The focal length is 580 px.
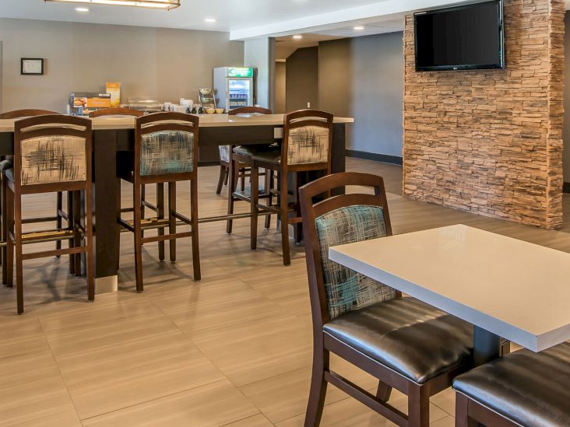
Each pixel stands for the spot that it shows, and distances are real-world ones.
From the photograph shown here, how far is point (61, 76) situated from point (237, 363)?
7.58 metres

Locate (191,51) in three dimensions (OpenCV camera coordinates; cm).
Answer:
(-164, -284, 1002)

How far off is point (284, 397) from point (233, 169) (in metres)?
3.08

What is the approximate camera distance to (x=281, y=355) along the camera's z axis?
2886mm

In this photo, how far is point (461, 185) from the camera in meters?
6.33

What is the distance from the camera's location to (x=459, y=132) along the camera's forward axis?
6241mm

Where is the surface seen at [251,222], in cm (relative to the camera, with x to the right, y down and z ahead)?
(-28, 7, 493)

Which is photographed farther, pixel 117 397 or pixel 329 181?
pixel 117 397

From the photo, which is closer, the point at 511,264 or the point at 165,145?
the point at 511,264

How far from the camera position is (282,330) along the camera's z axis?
125 inches

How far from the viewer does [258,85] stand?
10050 mm

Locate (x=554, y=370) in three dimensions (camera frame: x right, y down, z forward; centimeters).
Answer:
(72, 42, 157)

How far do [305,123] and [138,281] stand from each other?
63.4 inches

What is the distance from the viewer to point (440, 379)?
5.67 feet

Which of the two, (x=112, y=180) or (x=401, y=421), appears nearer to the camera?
(x=401, y=421)

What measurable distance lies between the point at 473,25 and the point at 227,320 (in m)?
4.04

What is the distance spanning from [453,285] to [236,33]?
945 cm

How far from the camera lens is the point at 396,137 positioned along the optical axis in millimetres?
9847

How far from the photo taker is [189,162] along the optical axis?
3.83 m

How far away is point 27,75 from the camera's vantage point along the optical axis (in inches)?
347

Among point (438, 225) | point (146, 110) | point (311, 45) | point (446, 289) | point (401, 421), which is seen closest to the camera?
point (446, 289)

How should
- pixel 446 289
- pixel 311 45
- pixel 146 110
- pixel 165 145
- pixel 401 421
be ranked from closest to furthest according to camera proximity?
pixel 446 289 → pixel 401 421 → pixel 165 145 → pixel 146 110 → pixel 311 45

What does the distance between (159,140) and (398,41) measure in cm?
678
